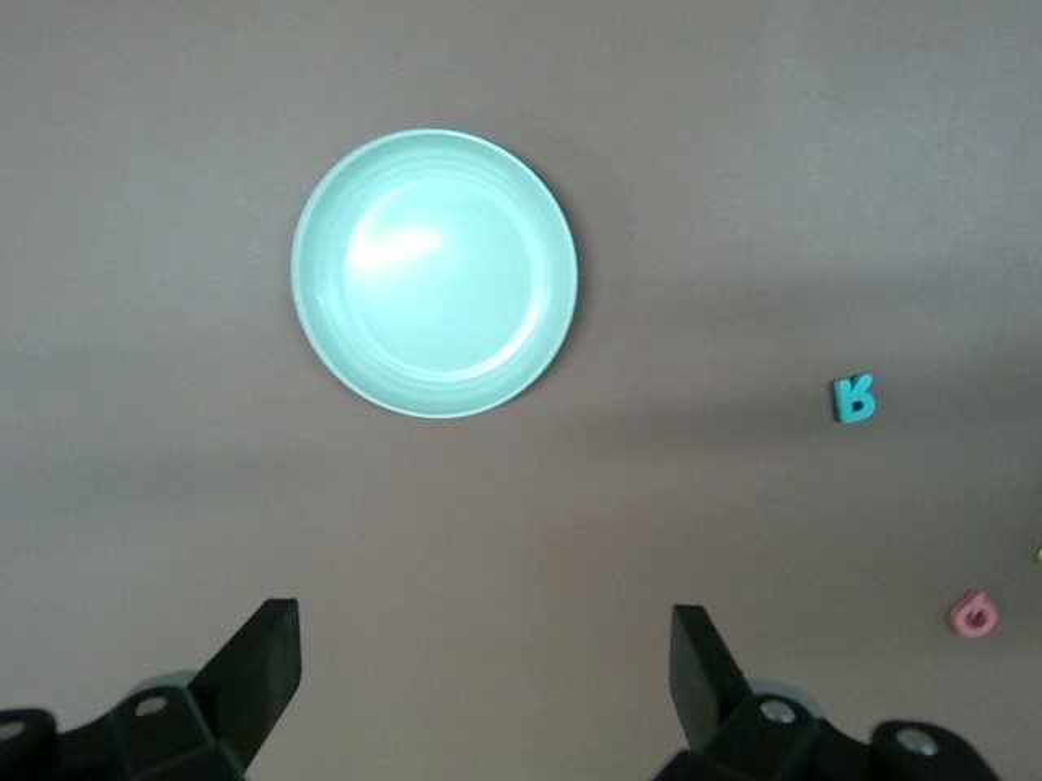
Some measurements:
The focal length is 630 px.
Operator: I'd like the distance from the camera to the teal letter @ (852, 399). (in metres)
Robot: The teal letter @ (852, 399) sits about 0.478 m away.
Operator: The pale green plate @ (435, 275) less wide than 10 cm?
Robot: No
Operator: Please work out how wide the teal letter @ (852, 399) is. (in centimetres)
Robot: It's about 2.9 cm across.
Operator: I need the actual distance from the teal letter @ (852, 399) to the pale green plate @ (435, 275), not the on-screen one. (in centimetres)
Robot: Best guess: 32.7 cm.
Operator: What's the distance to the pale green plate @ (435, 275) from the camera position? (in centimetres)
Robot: 46.1 cm from the camera.
